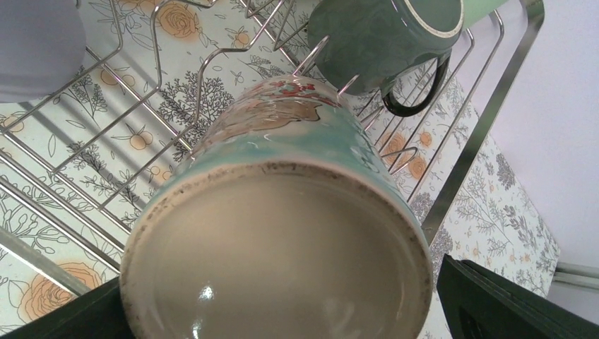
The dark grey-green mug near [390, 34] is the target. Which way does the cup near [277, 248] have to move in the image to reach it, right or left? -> right
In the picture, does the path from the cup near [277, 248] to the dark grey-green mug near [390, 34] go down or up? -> up
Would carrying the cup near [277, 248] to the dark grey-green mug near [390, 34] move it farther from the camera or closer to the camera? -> farther
